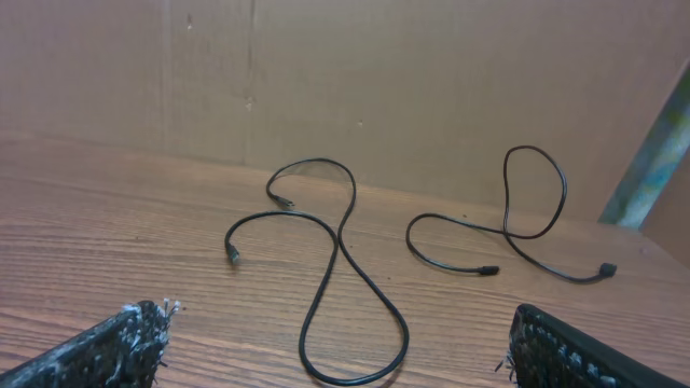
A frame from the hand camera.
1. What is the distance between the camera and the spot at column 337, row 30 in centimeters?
53.9
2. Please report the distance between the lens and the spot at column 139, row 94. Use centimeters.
59.5
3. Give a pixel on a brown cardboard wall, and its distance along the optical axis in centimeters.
column 432, row 87, 56.5cm
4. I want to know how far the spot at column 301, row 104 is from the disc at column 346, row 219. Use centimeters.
not in view
